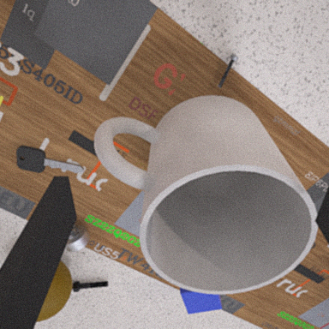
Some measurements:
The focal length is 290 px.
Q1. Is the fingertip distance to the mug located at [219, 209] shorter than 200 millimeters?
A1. Yes.

